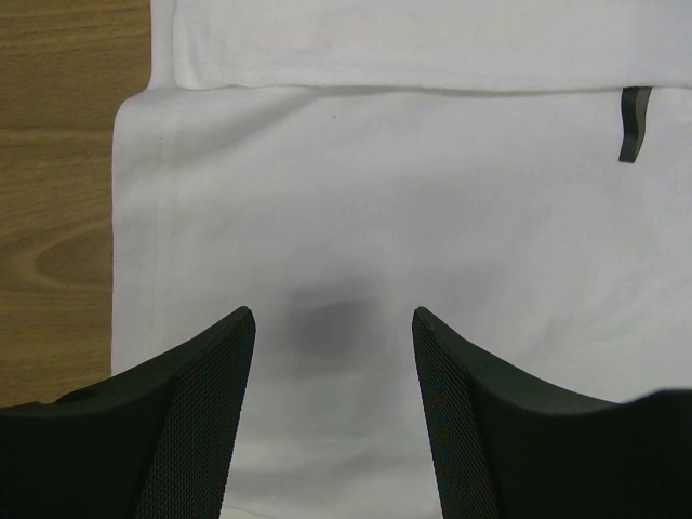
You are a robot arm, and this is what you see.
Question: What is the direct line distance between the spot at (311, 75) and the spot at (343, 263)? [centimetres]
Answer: approximately 7.9 centimetres

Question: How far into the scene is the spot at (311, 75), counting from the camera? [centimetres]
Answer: approximately 17.4 centimetres

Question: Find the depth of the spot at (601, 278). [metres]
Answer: approximately 0.181 metres

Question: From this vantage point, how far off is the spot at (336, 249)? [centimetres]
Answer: approximately 18.1 centimetres

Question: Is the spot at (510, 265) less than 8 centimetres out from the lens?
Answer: no

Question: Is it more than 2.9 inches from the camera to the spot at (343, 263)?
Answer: yes

